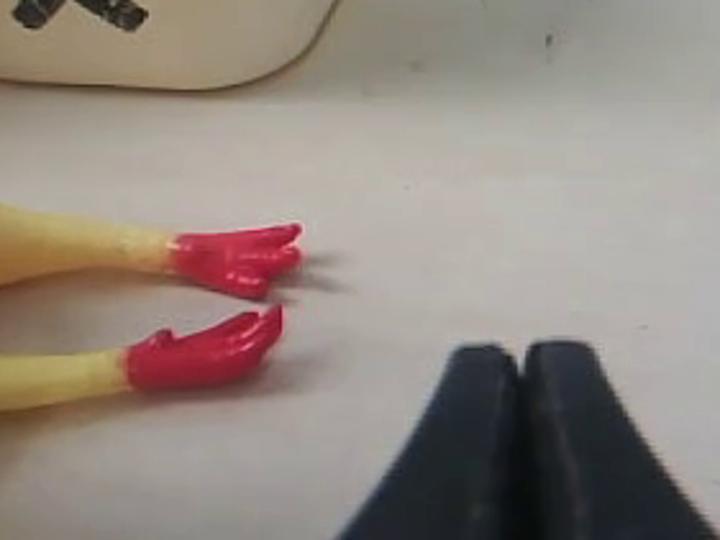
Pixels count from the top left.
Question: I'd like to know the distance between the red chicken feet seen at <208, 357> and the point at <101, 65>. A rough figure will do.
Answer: I get 0.18 m.

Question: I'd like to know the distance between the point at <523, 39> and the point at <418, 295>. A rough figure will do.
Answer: I get 0.17 m.

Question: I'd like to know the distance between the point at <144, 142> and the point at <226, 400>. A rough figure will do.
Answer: I get 0.15 m.

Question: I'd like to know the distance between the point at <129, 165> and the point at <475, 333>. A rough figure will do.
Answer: I get 0.16 m.

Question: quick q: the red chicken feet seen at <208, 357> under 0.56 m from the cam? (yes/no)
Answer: Yes

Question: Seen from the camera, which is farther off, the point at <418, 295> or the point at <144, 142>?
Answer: The point at <144, 142> is further away.

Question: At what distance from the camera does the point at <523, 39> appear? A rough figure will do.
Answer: That's 0.53 m.

